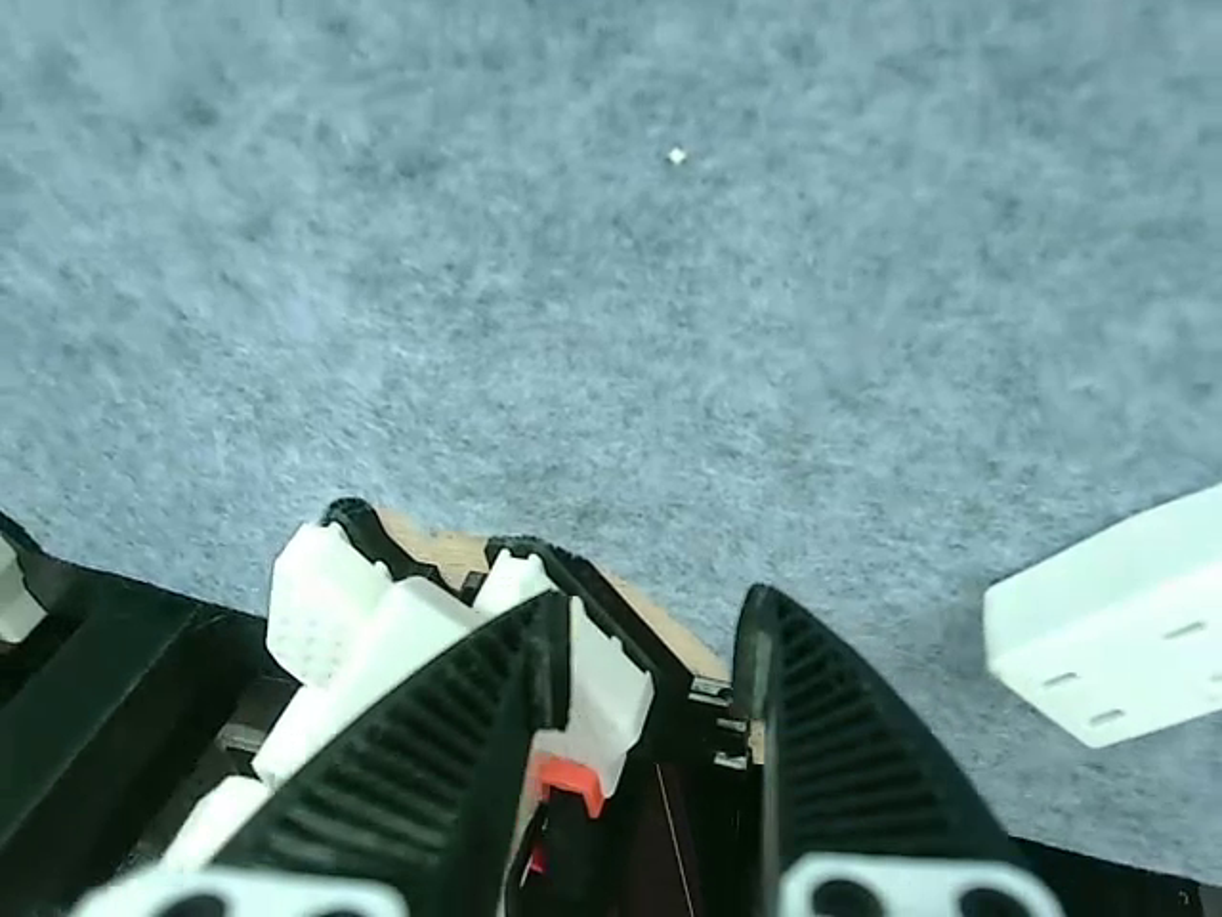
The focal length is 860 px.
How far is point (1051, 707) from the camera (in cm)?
15.3
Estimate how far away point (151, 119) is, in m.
0.149
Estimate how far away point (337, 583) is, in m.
0.218
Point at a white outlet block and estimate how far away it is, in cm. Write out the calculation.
Pixel: (1104, 635)
Opposite edges: (1092, 538), (1156, 730)
Span in the image = √((1156 − 1092)² + (730 − 538)²) = 202 px
Physical span ≈ 3.5 cm
Distance from the camera = focal length × physical span ÷ span in the image = 860 × 3.5 ÷ 202 = 14.9 cm
